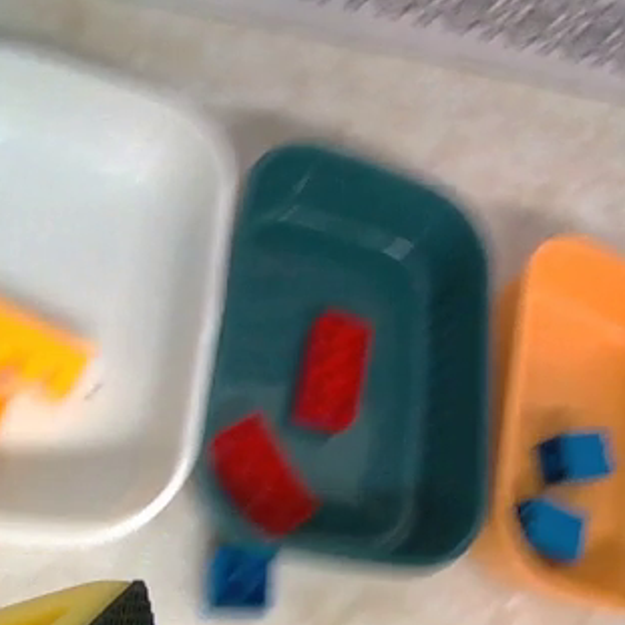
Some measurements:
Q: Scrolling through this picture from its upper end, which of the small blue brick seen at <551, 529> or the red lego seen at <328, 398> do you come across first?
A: the red lego
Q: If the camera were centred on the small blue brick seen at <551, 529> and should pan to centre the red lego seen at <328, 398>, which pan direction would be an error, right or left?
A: right
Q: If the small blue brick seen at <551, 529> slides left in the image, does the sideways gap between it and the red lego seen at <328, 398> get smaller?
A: yes
